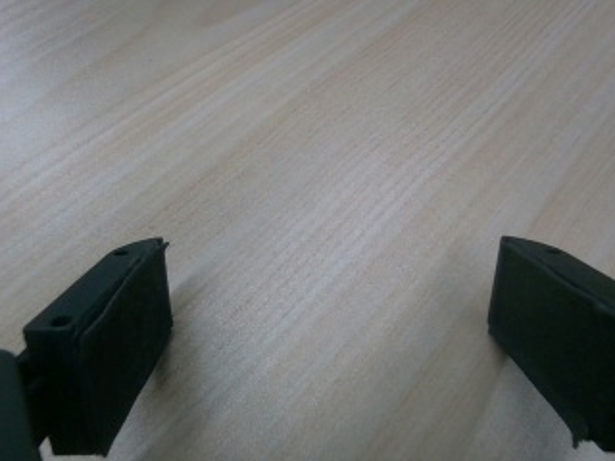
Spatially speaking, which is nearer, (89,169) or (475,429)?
(475,429)

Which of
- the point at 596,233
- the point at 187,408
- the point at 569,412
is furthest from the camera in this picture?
the point at 596,233

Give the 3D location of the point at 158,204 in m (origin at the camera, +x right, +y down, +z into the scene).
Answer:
(-0.043, -0.007, 0.119)

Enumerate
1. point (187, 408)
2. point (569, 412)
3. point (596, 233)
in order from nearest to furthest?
point (569, 412) → point (187, 408) → point (596, 233)

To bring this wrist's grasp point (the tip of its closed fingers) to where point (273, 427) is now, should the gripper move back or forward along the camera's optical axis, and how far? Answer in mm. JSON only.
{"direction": "back", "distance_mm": 22}

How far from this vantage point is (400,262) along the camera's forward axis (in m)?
0.11

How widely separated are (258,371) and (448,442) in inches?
1.76

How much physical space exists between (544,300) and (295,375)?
54 mm

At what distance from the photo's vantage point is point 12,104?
13.6 centimetres

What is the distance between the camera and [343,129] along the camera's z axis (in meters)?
0.14

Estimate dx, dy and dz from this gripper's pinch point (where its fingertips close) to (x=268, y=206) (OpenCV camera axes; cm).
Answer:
(-1.9, -1.3, 0.7)

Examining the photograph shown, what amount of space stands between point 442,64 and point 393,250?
82 mm

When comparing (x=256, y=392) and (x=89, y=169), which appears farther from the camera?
(x=89, y=169)

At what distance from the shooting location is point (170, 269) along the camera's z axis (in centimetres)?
10.9

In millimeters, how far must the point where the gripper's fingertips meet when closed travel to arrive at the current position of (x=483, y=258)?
40

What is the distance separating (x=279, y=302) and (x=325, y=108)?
7.0 cm

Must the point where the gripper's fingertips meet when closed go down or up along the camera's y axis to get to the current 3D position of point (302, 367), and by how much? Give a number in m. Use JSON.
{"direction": "down", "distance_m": 0.026}

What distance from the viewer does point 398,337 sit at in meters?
0.10

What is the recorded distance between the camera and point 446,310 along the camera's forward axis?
106 mm

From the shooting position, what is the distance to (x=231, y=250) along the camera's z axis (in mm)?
112

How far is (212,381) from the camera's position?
0.10m

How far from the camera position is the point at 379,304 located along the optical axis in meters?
0.11

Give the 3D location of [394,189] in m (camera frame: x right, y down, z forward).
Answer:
(0.026, -0.012, 0.124)

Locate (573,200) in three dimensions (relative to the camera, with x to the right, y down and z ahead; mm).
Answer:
(79, -9, 125)

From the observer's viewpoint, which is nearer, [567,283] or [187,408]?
[567,283]

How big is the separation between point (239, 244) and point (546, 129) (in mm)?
108
